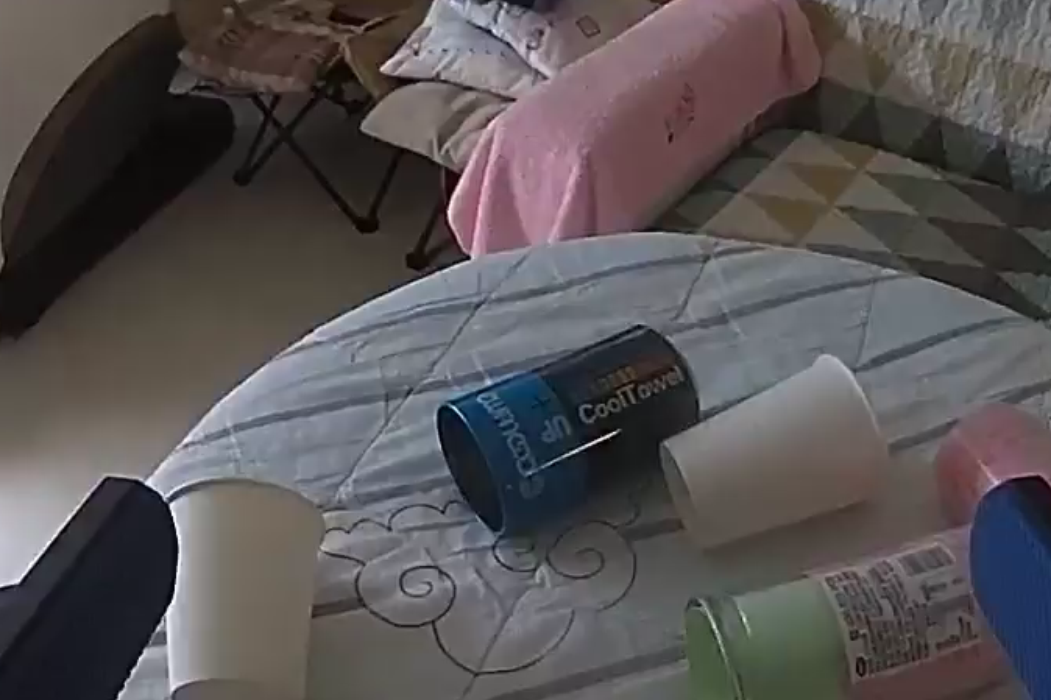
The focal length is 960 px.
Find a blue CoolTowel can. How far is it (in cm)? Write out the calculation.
Pixel: (565, 441)
Opposite edges: (452, 481), (693, 382)
Size in the image = sqrt((693 - 452)**2 + (481 - 382)**2) = 261 px
Physical size ~ 11.9 cm
Depth = focal length * physical size / size in the image = 960 * 11.9 / 261 = 43.8 cm
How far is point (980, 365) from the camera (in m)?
0.50
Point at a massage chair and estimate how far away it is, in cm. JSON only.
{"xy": [28, 72], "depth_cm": 150.3}
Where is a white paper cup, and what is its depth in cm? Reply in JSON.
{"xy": [240, 604], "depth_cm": 33.1}
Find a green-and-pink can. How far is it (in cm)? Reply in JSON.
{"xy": [841, 641], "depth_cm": 30.3}
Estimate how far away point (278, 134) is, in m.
2.09
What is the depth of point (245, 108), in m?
2.26
